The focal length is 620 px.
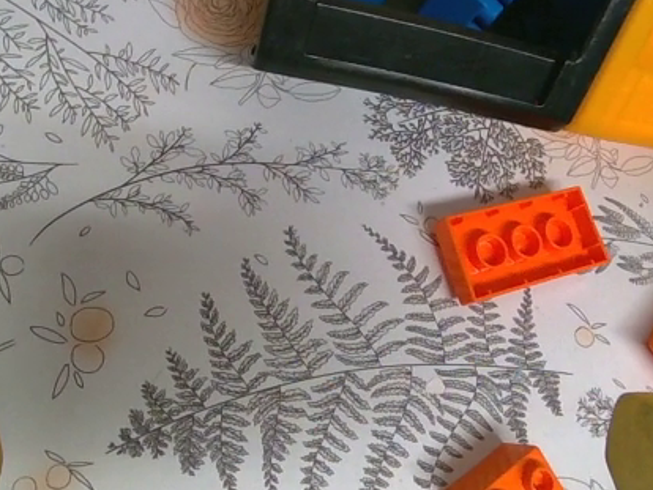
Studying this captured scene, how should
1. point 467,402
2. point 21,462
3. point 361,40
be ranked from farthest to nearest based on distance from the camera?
1. point 467,402
2. point 361,40
3. point 21,462

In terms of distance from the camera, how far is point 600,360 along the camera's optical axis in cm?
24.4

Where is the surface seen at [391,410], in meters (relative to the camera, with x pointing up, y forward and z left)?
(-0.055, 0.212, -0.022)

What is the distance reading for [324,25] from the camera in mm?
193

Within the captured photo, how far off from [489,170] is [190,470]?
0.16 meters

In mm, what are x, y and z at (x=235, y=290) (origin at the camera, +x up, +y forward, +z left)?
(-15, 204, 30)

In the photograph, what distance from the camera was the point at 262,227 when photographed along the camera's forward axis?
0.21 metres

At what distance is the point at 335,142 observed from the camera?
230 millimetres

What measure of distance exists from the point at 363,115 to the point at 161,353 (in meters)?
0.12

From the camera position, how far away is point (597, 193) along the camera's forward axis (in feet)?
0.87

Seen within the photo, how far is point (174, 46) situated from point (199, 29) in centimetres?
1.3

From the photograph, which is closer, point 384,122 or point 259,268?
point 259,268

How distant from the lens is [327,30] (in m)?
0.20

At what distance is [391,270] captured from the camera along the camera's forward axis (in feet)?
0.74

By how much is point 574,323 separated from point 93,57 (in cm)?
20.5

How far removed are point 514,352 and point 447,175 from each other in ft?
0.23

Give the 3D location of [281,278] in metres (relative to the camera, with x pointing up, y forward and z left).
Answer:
(-0.011, 0.210, 0.016)

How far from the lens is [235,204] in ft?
0.69

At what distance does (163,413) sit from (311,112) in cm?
11.8

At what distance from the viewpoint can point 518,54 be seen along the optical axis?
0.21 meters

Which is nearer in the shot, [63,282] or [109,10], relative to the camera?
[63,282]

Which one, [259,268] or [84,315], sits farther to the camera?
[259,268]

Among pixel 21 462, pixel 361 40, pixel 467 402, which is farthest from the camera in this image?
pixel 467 402
